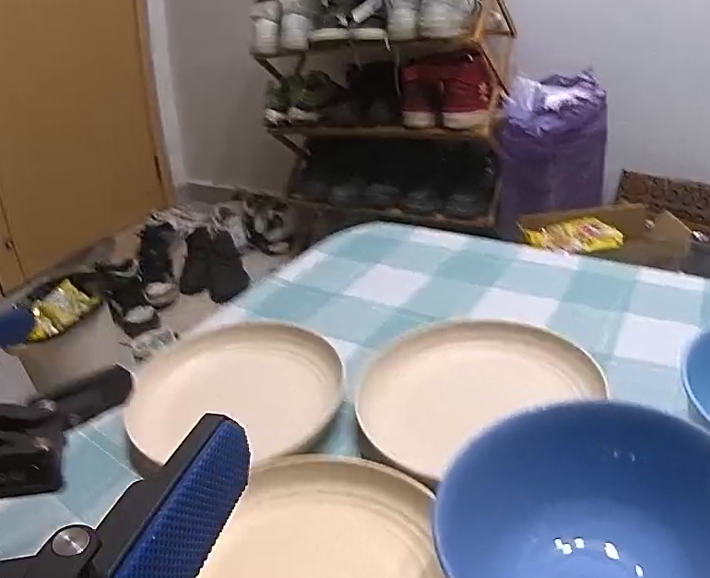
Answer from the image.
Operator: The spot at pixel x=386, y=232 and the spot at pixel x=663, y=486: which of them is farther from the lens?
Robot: The spot at pixel x=386, y=232
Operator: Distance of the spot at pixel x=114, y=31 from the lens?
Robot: ~1.89 m
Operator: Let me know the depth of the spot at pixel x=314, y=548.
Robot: ~0.33 m
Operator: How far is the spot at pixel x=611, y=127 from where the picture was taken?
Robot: ~1.23 m
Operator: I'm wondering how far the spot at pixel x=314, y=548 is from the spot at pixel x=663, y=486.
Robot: ~0.22 m
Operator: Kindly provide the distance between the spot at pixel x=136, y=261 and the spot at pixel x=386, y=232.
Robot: ~1.15 m
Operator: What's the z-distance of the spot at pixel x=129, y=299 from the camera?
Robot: ~1.49 m
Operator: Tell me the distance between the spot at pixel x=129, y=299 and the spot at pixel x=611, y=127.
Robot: ~1.34 m
